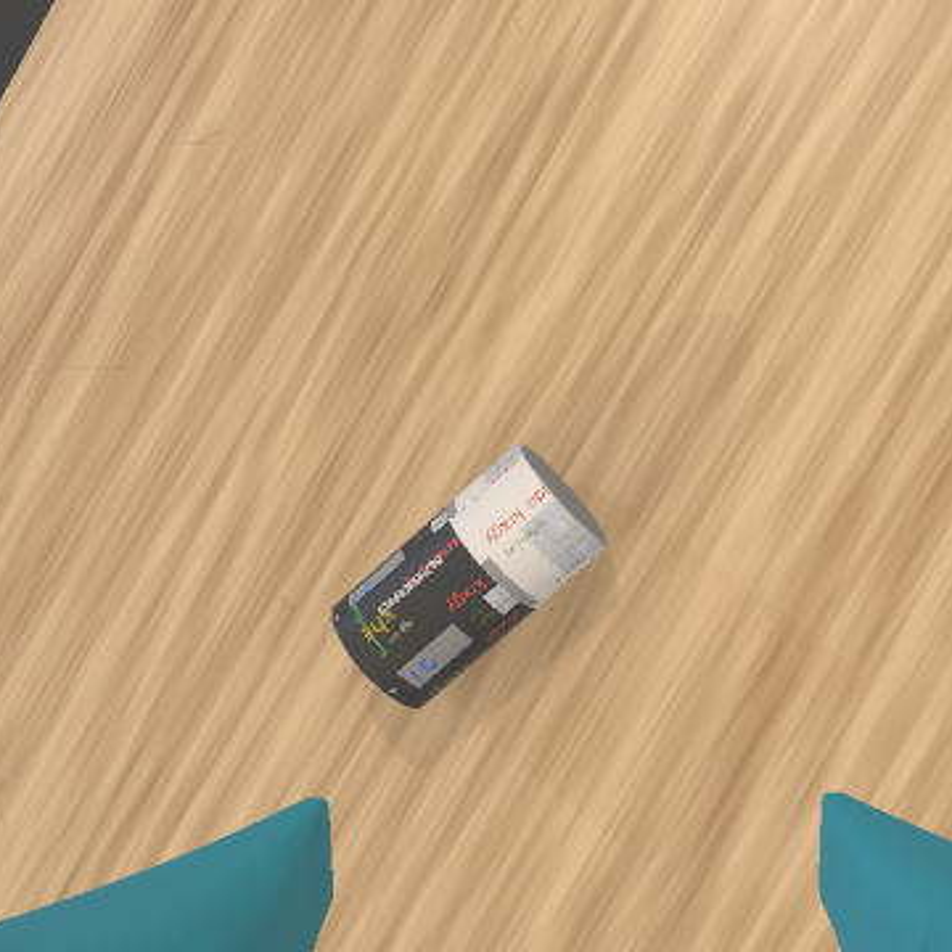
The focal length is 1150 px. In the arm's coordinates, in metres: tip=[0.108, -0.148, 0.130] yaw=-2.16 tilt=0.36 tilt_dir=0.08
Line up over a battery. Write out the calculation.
Battery: at (466, 577)
Where the gripper would land: (692, 724)
Offset right in the picture ≈ -0.047 m
Offset up in the picture ≈ 0.036 m
Picture right, in the arm's axes = (cos(yaw), sin(yaw)) = (cos(-2.16), sin(-2.16)) = (-0.556, -0.831)
Picture up, in the arm's axes = (-sin(yaw), cos(yaw)) = (0.831, -0.556)
Move = offset right × picture right + offset up × picture up = -0.047 × (-0.556, -0.831) + 0.036 × (0.831, -0.556) = (0.056, 0.019) m
Goal = tip + move = (0.108, -0.148) + (0.056, 0.019) = (0.164, -0.129) m
Length of the move = √(0.056² + 0.019²) = 0.059 m
Lined up before the move (within 0.02 m)? 0.059 ≥ 0.02, so no
